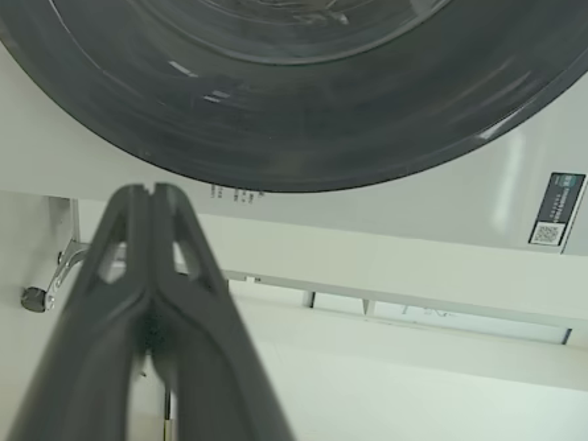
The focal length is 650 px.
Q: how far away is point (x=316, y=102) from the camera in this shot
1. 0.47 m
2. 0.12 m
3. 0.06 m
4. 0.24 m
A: 1.
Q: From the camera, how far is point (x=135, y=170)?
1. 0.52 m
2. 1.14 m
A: 1.
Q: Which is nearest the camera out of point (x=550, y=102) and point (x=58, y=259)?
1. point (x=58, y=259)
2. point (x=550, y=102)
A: 2.
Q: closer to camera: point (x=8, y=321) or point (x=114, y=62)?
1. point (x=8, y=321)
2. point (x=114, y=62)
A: 2.
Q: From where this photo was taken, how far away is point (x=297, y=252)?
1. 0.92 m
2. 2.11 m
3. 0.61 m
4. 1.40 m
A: 4.
